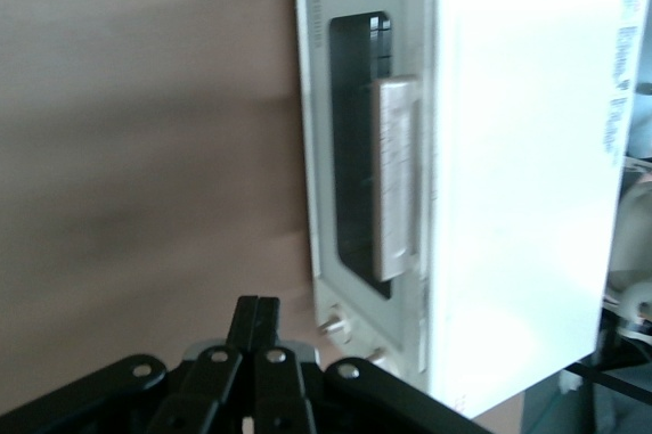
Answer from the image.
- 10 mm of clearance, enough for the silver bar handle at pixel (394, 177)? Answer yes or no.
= no
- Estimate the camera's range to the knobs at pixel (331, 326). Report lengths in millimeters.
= 418
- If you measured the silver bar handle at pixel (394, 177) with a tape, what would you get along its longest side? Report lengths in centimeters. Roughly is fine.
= 13
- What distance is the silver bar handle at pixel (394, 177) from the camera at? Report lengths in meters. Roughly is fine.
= 0.28
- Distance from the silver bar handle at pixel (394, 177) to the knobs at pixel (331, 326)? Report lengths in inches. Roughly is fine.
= 8
